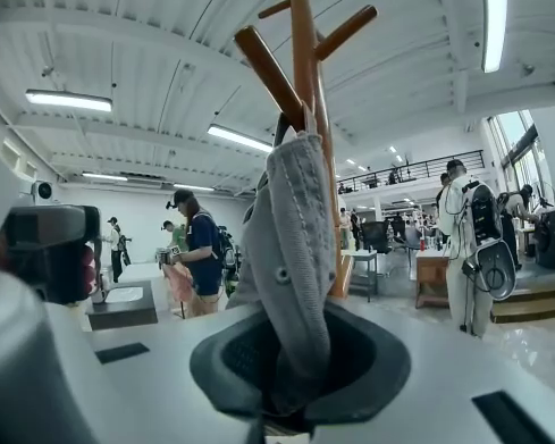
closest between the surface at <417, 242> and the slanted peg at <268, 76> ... The slanted peg at <268, 76>
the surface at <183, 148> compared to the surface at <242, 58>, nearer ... The surface at <242, 58>
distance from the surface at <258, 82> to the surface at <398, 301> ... 3.35 m
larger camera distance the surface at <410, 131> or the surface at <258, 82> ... The surface at <410, 131>
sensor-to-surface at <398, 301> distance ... 1.96 m
